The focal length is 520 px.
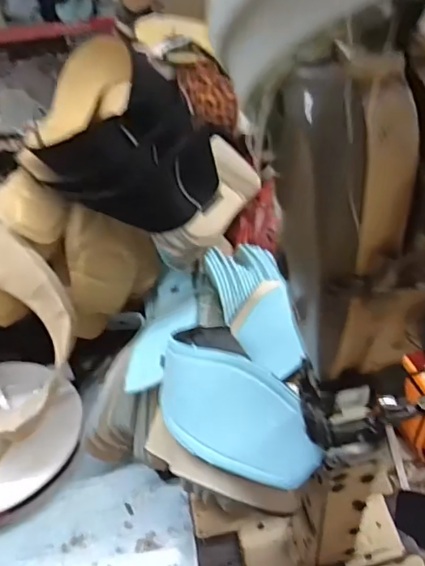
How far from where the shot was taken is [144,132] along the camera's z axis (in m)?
0.526

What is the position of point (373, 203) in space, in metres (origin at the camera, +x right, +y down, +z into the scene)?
(0.059, -0.028, 0.188)

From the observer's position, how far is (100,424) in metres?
0.515

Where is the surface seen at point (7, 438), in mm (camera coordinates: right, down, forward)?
(-212, 163, 543)

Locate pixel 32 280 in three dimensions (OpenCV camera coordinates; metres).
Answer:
(-0.175, 0.000, 0.537)

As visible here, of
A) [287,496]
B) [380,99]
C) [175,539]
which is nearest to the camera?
[380,99]

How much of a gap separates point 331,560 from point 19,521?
0.989 ft

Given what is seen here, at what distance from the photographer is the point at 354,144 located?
17.8 cm

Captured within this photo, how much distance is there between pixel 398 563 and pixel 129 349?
33.4cm

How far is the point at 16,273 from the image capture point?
53.5cm

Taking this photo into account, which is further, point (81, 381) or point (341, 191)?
point (81, 381)

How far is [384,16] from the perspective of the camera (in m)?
0.184

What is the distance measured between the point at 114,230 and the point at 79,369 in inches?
6.85

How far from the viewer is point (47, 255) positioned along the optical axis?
57.9cm

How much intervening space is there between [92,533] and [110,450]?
0.263 feet

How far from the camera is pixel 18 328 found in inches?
28.45

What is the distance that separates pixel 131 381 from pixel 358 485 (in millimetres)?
249

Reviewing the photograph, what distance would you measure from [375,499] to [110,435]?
0.268 metres

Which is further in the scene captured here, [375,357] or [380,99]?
[375,357]

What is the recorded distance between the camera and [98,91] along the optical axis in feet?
2.116

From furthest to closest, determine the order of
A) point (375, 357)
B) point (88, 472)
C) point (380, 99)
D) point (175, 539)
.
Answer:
point (88, 472)
point (175, 539)
point (375, 357)
point (380, 99)

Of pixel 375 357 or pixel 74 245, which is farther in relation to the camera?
pixel 74 245

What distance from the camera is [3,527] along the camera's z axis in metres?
0.492
